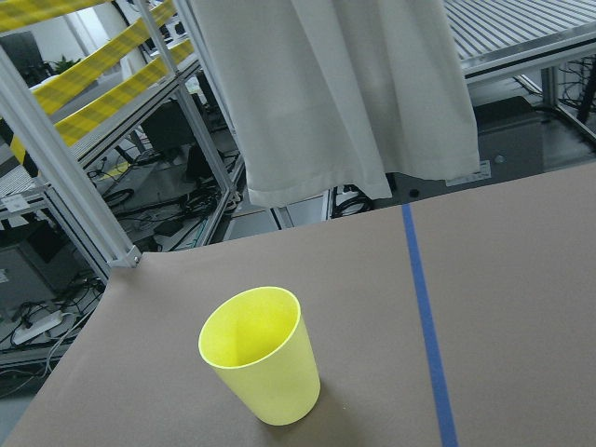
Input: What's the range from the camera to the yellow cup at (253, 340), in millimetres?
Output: That's 351 millimetres.
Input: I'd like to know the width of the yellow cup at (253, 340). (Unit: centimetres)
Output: It measures about 6.7 centimetres.
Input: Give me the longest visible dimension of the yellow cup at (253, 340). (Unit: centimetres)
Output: That's around 10.3 centimetres.
